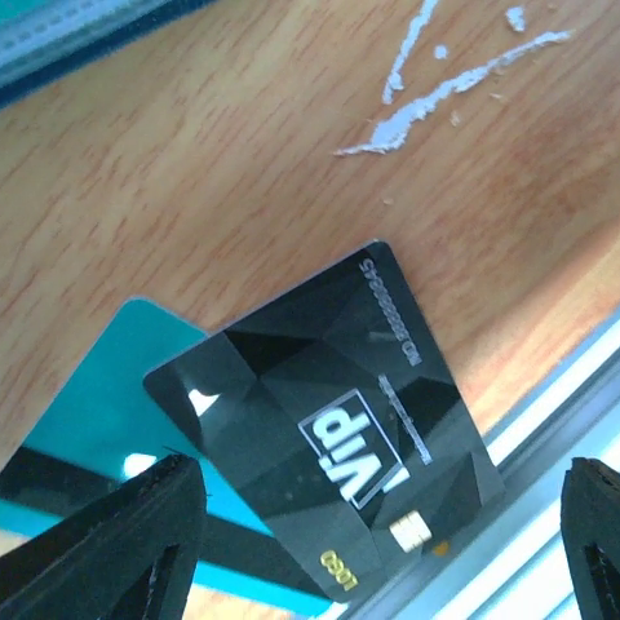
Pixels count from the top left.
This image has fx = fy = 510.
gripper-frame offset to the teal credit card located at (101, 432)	5.3 cm to the left, 0.9 cm up, 0.3 cm forward
